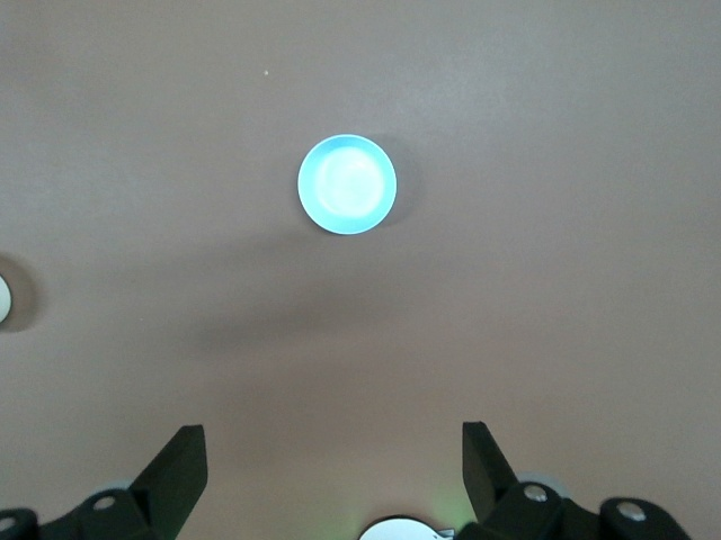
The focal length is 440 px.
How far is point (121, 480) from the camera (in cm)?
70.0
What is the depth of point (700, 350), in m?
0.611
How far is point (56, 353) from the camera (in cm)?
64.5
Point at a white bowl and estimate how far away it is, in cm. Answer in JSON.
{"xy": [3, 298], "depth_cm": 60.4}
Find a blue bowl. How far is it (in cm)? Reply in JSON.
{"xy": [346, 185], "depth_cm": 57.0}
